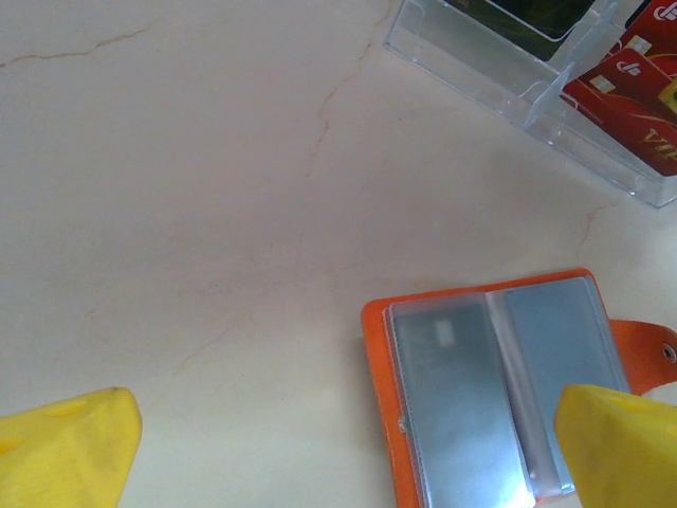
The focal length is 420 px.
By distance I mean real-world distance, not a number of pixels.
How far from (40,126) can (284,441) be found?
18.3 cm

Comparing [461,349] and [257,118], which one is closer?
[461,349]

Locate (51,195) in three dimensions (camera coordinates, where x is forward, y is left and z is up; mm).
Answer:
(186, 130, 26)

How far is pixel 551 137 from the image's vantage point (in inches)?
10.03

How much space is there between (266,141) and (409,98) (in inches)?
3.50

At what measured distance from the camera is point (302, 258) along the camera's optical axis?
7.95 inches

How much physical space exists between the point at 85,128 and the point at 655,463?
23.6 cm

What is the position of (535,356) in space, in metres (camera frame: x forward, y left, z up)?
(0.202, -0.096, -0.050)

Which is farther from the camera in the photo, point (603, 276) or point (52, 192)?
point (603, 276)

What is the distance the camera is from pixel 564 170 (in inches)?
9.84

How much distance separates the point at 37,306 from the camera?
17.3 cm

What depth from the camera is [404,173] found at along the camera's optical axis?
8.93 inches

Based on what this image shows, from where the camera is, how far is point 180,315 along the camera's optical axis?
0.601 ft

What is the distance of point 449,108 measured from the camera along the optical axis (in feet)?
0.80

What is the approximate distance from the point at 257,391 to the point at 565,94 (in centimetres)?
24.6

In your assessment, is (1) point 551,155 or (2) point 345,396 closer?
(2) point 345,396

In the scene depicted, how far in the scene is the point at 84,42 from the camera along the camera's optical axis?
0.21 metres
